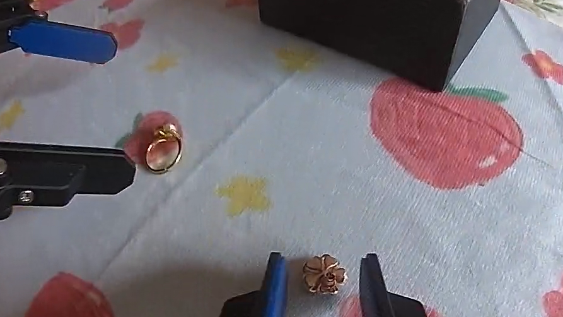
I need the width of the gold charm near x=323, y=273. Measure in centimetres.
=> about 1.4 centimetres
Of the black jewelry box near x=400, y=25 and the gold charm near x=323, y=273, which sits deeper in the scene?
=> the black jewelry box
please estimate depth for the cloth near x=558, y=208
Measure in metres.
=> about 0.154 metres
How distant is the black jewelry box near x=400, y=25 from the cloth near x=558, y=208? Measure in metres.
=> about 0.116 metres
